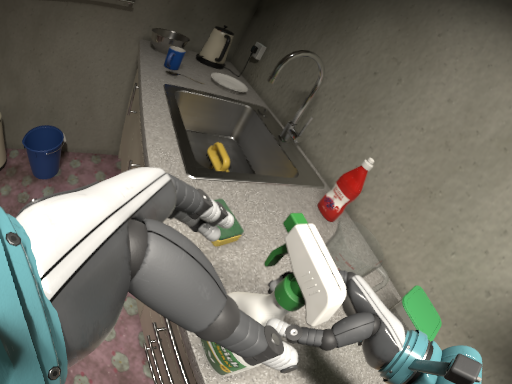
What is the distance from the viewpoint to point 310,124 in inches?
39.33

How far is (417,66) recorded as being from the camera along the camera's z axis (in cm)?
62.1

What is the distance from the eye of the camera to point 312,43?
0.984 m

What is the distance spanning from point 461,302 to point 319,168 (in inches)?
26.63

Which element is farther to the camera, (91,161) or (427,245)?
(91,161)

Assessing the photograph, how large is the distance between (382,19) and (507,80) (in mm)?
487

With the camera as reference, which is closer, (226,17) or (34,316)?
(34,316)

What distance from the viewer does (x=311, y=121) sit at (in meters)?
0.995

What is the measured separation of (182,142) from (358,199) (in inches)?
22.80

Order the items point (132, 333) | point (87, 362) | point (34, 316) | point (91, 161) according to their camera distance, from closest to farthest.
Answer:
point (34, 316)
point (87, 362)
point (132, 333)
point (91, 161)

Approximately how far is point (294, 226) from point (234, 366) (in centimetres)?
20.6

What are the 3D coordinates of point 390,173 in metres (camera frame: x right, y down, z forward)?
(0.410, -0.056, 0.717)

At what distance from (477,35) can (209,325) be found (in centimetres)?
88.3

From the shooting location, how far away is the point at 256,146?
107.6 cm

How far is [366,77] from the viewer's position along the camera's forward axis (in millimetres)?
779

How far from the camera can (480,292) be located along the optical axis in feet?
1.497

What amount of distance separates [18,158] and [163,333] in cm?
166.0

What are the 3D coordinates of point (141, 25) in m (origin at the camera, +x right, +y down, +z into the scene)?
(-0.658, -0.957, 1.175)

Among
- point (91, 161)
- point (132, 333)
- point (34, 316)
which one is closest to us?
point (34, 316)

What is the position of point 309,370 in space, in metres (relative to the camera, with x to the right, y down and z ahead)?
(0.097, 0.323, 0.385)

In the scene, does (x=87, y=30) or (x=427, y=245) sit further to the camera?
(x=87, y=30)

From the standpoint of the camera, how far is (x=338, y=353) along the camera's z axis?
43.5 cm

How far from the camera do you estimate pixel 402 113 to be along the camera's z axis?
67.8 cm
